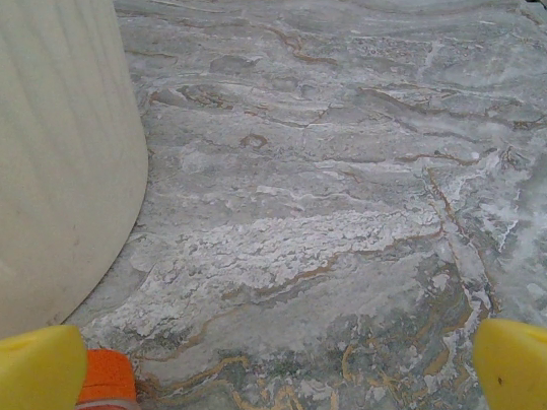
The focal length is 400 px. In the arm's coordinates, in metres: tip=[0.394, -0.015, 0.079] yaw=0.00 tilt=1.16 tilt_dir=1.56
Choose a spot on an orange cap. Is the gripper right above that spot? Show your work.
Orange cap: at (110, 374)
Spot straight below the gripper: (278, 407)
Gap right in the picture ≈ -0.053 m
Gap up in the picture ≈ 0.004 m
Picture right, in the arm's axes = (cos(yaw), sin(yaw)) = (cos(0.00), sin(0.00)) = (1.000, 0.000)
Picture up, in the arm's axes = (-sin(yaw), cos(yaw)) = (0.000, 1.000)
Move = gap right × picture right + gap up × picture up = -0.053 × (1.000, 0.000) + 0.004 × (0.000, 1.000) = (-0.053, 0.004) m
New position = tip + move = (0.394, -0.015) + (-0.053, 0.004) = (0.341, -0.011) m
Length of the move = √((-0.053)² + 0.004²) = 0.053 m
Lined up (within 0.02 m)? 0.053 ≥ 0.02, so no
